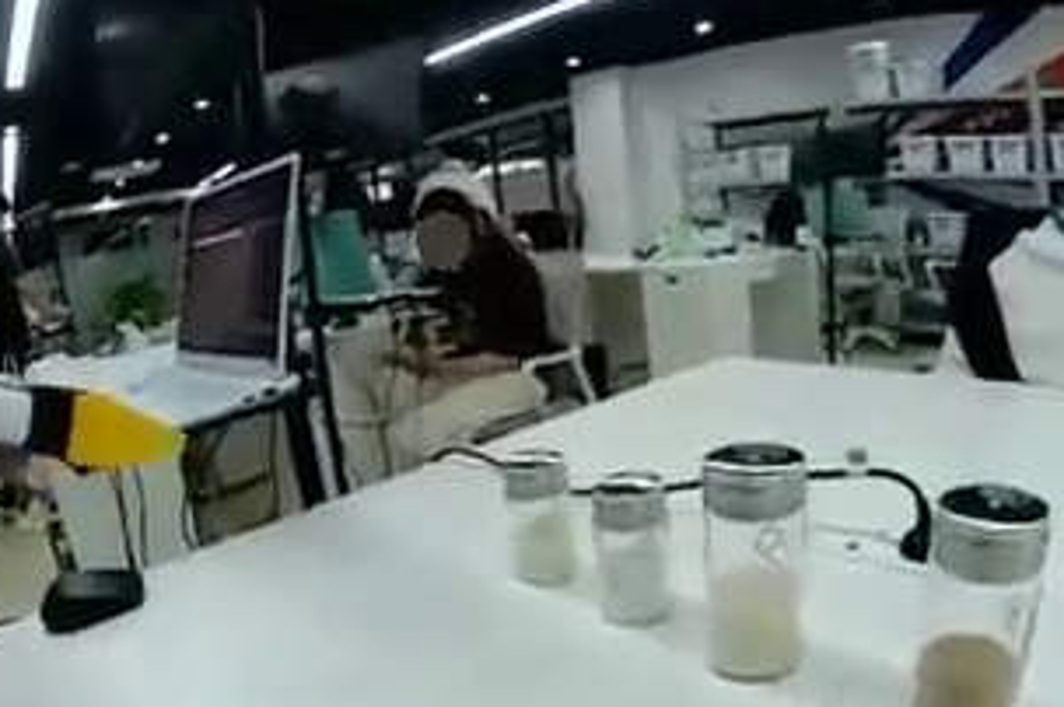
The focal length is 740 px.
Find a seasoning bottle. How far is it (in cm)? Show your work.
Position in the image: (750, 484)
Edge pixels: (705, 561), (803, 561)
Span in the image = 803 - 705 = 98 px
Actual span ≈ 5.2 cm
Distance from the camera = focal length · actual span / span in the image = 740 · 5.2 / 98 = 39.3 cm
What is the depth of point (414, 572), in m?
0.565
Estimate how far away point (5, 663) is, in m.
0.426
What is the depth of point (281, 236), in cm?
72.1
